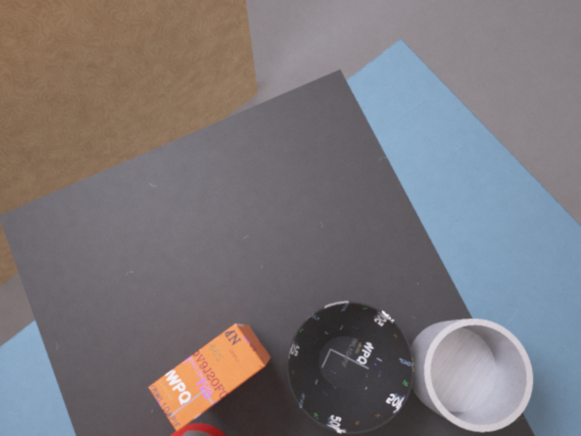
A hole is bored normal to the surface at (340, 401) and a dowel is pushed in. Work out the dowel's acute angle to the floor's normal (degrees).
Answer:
approximately 51 deg
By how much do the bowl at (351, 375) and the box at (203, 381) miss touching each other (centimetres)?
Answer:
approximately 1.4 cm
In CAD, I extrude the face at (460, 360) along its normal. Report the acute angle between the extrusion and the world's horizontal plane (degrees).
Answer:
approximately 90 deg
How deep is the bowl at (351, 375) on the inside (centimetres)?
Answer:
approximately 4.6 cm
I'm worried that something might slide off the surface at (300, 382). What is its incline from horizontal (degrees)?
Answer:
approximately 61 deg
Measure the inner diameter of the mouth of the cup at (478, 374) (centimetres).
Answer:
approximately 7.3 cm
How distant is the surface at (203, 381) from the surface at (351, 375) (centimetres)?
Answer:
approximately 15.7 cm
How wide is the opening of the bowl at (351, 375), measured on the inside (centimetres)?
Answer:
approximately 9.8 cm
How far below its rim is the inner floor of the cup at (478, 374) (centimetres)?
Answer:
approximately 5.7 cm
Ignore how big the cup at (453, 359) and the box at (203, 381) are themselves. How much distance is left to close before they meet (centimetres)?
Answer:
approximately 11.9 cm
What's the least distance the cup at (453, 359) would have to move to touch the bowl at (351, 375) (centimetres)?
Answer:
approximately 0.4 cm
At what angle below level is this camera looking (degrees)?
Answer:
approximately 78 deg
